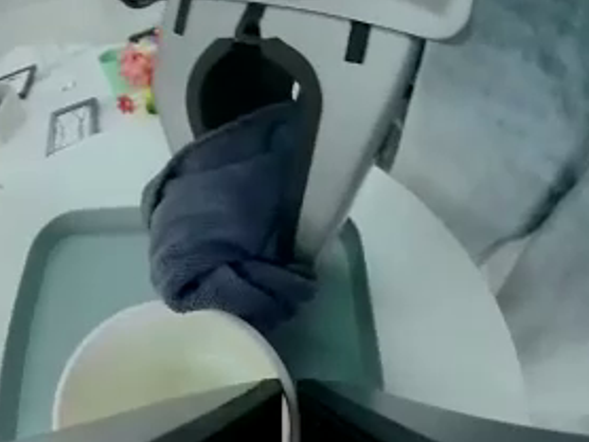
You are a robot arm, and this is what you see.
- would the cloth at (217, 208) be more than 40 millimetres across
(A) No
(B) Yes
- (B) Yes
